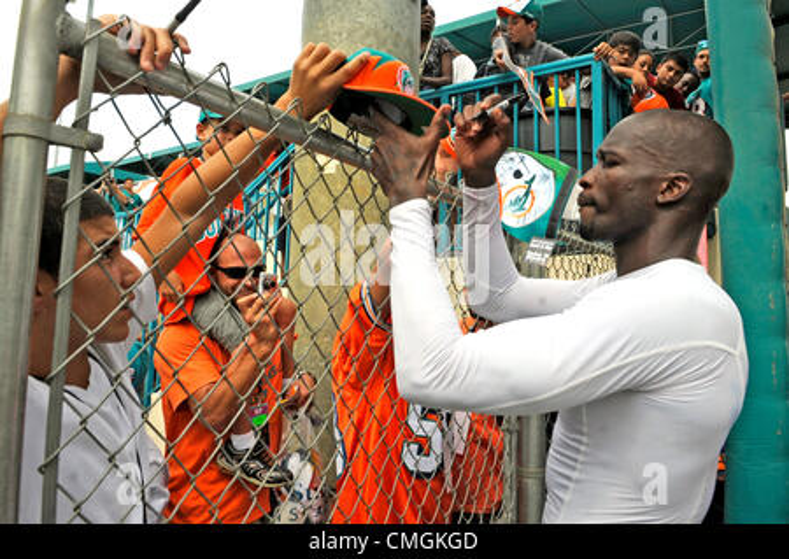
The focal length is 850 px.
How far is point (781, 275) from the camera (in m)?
2.79
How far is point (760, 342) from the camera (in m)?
2.78
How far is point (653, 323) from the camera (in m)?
1.54
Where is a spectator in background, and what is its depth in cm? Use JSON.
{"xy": [225, 391], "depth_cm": 215.9}
